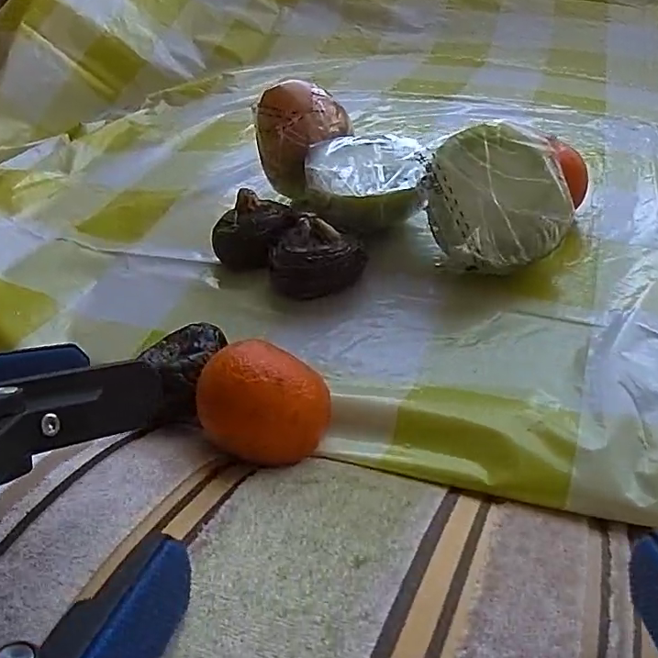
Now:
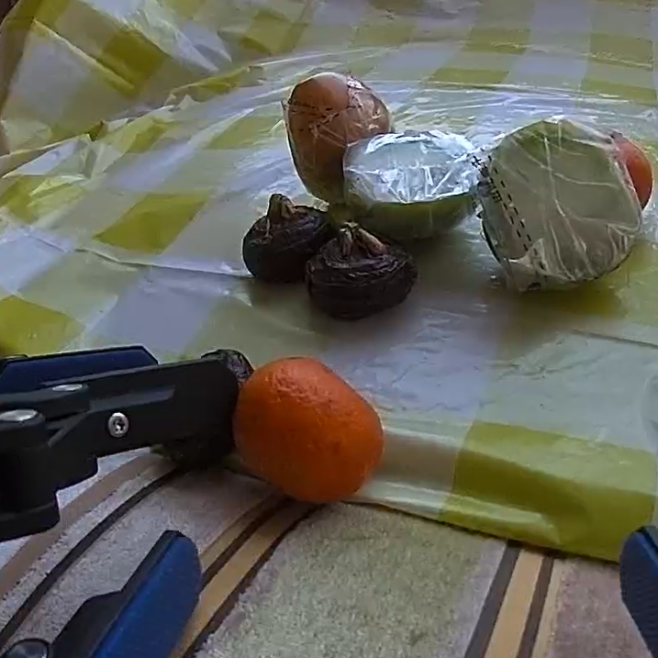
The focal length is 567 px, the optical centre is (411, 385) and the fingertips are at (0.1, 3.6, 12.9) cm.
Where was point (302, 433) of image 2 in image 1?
[257, 406]
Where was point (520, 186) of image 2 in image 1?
[461, 181]
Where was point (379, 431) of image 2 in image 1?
[327, 400]
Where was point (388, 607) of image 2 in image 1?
[335, 537]
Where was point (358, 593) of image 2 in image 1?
[309, 525]
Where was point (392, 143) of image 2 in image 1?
[350, 145]
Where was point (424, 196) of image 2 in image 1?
[376, 191]
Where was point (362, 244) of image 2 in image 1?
[318, 232]
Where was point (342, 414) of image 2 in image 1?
[294, 388]
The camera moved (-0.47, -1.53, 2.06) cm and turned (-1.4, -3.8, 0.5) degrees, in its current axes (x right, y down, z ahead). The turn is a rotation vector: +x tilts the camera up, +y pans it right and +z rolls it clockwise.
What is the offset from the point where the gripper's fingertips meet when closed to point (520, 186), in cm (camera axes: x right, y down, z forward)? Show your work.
Same point in image 1: (461, 181)
Lens distortion: small
Without the rotation = (461, 181) rotated by (1.4, 3.8, -0.5) degrees = (498, 163)
Shift in y = 163 − 186 = -23 px
Pixels from centre = 163 − 385 = -222 px
Depth = (focal length × move down − pixels from centre × move ahead) ÷ shift = (567 × (-1.53) − (-222) × 2.06) ÷ (-23) = (-867.51 − (-457.32)) ÷ (-23) = -410.19 ÷ (-23) = 17.8 cm
Right of the camera ≈ 3.7 cm
Down from the camera ≈ -6.6 cm
Offset = (right, down, depth) − fingertips = (3.7, -6.6, 17.8) − (0.1, 3.6, 12.9) = (3.6, -10.2, 4.9) cm
Between the fingers? no
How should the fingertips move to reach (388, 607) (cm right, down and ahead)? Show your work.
Same point in image 1: (335, 537)
Lens distortion: too large to triangulate
Depth ≈ 12.3 cm
Right of the camera ≈ -0.5 cm
Down from the camera ≈ 5.1 cm
Offset = (right, down, depth) − fingertips = (-0.5, 5.1, 12.3) − (0.1, 3.6, 12.9) = (-0.6, 1.5, -0.6) cm
Between the fingers? maybe
